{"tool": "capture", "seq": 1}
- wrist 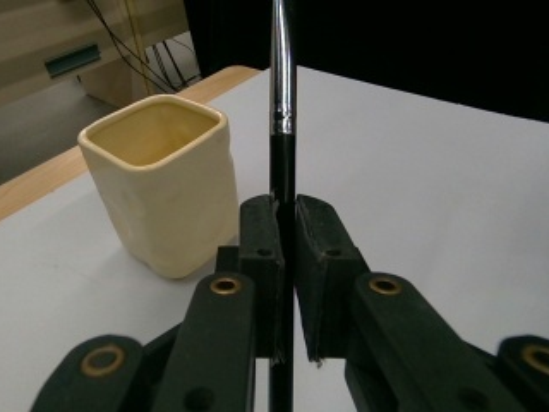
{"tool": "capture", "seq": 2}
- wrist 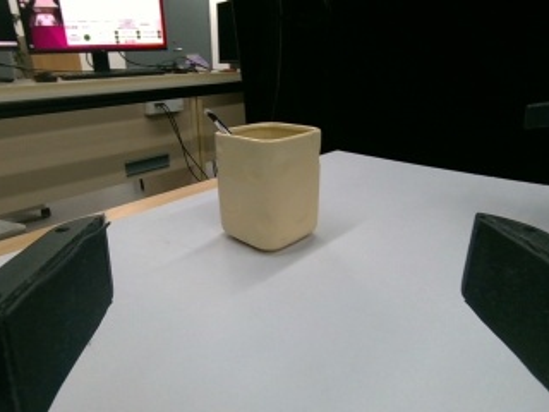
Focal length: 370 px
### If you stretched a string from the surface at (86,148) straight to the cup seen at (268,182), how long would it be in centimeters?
I'd say 126.9 cm.

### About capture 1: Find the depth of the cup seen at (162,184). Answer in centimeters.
It's 21.6 cm away.

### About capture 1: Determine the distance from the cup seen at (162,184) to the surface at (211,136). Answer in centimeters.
Roughly 4.4 cm in a straight line.

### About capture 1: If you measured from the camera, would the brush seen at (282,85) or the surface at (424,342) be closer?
The surface at (424,342) is in front.

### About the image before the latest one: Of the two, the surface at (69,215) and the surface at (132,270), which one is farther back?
That would be the surface at (69,215).

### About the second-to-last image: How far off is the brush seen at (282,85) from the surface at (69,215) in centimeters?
Close to 32.2 cm.

